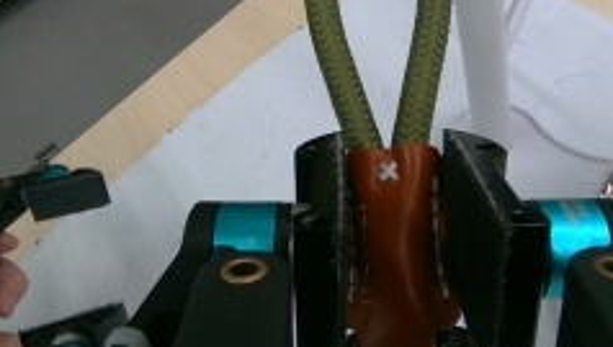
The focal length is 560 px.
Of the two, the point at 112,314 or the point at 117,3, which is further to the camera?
the point at 117,3

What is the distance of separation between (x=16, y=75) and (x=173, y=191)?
1392 mm

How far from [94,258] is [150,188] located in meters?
0.06

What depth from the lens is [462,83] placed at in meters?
0.36

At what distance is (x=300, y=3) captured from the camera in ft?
1.55

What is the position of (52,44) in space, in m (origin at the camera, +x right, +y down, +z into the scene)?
(-0.701, -0.359, 1.580)

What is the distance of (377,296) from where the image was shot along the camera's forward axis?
0.326ft

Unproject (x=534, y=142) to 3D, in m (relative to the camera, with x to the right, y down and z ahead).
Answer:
(0.130, -0.018, 0.312)

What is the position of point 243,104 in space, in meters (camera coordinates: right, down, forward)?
(-0.046, -0.051, 0.415)

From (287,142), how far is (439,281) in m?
0.29

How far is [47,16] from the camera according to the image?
1650mm

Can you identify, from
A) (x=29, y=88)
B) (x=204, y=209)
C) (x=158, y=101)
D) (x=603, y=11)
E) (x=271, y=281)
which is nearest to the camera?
(x=271, y=281)

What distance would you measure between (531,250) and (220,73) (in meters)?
0.41

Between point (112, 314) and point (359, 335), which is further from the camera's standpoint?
point (112, 314)

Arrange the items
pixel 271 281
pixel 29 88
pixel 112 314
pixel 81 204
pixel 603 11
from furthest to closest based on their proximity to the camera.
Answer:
pixel 29 88 > pixel 603 11 > pixel 81 204 > pixel 112 314 > pixel 271 281

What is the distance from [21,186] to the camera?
0.988ft

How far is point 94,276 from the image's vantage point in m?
0.38

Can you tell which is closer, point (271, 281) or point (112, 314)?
point (271, 281)

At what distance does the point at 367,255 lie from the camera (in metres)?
0.10

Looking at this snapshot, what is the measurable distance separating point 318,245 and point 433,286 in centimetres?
3.3

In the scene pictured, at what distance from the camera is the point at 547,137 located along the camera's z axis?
12.18 inches

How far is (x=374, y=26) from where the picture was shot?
0.41 m

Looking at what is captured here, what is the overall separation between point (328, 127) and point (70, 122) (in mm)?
1194
